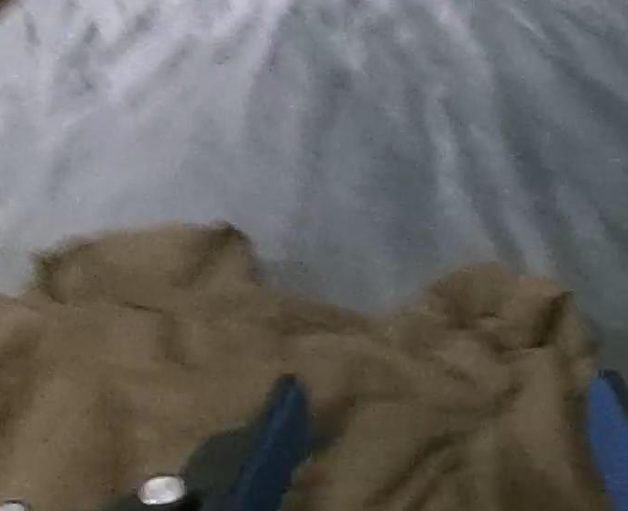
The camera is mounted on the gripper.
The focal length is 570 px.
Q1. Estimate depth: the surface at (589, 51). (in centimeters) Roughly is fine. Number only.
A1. 48

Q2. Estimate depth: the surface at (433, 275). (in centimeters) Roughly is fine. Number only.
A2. 35

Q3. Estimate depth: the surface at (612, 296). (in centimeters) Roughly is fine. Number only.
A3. 30

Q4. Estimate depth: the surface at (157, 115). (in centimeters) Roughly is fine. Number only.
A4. 57

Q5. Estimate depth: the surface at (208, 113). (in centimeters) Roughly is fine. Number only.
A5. 55

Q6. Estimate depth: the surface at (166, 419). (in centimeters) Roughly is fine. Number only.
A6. 24

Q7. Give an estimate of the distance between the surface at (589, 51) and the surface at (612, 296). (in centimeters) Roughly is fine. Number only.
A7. 30

